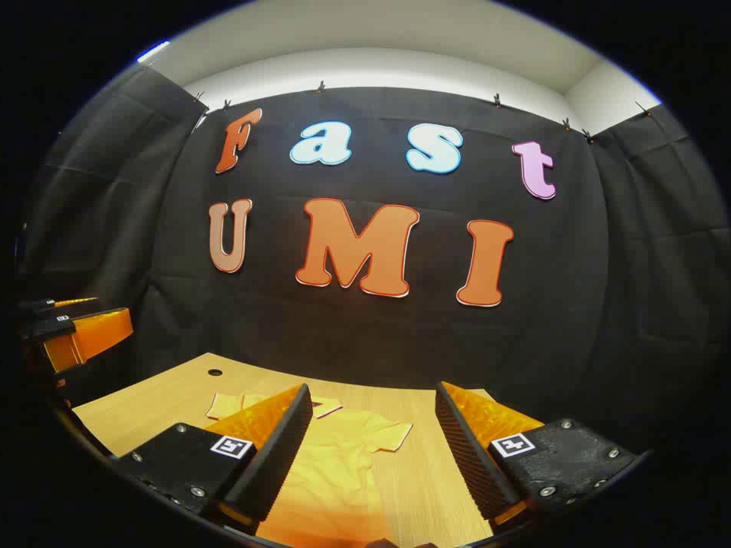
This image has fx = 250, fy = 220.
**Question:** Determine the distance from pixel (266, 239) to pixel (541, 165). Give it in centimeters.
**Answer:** It comes to 108.4 centimeters.

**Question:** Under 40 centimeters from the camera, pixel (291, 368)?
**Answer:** Nope

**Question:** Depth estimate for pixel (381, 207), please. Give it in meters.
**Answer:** Close to 0.720 meters.

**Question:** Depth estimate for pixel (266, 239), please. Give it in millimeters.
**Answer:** 745 millimeters from the camera.

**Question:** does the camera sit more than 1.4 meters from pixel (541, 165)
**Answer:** Nope

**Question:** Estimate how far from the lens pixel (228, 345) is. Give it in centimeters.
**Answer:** That's 78.5 centimeters.

